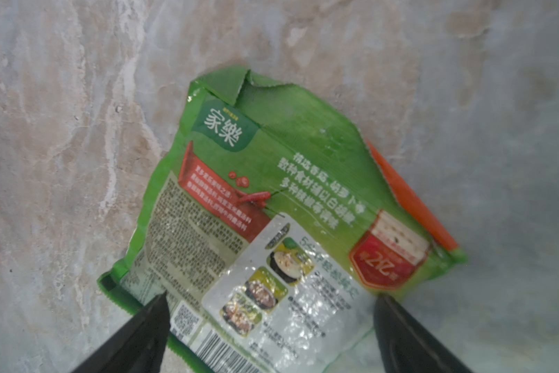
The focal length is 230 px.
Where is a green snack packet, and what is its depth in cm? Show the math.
Position in the image: (275, 234)
Opposite edges: (173, 143), (348, 348)
Size in the image = √((348 - 173)² + (348 - 143)²) = 270 px
Real size ≈ 11.9 cm
Distance = focal length × real size / size in the image = 230 × 11.9 / 270 = 10.1 cm
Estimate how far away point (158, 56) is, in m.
0.111
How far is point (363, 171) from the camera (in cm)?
8.8
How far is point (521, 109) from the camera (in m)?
0.075
